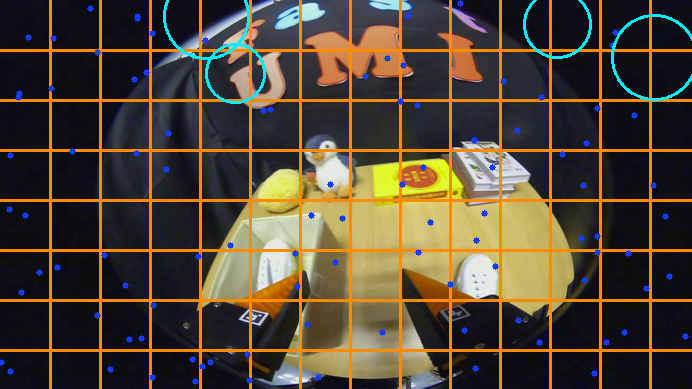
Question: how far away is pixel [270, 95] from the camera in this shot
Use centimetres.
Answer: 61.1

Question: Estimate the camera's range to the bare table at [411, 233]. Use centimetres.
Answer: 41.1

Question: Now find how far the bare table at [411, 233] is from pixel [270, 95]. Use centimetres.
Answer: 85.5

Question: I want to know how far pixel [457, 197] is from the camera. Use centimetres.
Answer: 46.9

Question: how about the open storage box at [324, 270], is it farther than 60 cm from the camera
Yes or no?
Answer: no

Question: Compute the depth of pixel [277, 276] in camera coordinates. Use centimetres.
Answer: 28.6

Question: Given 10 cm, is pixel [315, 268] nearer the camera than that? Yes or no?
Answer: no

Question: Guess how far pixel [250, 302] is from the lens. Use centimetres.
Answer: 8.2

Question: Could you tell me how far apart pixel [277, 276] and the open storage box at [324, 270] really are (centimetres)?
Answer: 11.2

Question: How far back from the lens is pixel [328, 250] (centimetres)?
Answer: 29.2

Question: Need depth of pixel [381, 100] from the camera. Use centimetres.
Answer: 57.4

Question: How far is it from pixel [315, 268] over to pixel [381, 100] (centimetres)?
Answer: 67.8

